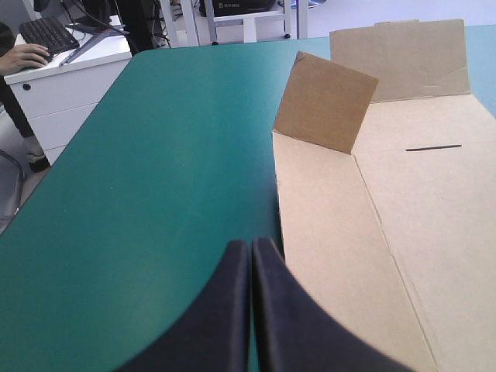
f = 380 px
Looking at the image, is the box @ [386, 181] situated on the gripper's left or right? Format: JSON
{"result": "right"}
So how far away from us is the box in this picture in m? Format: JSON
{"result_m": 0.379}
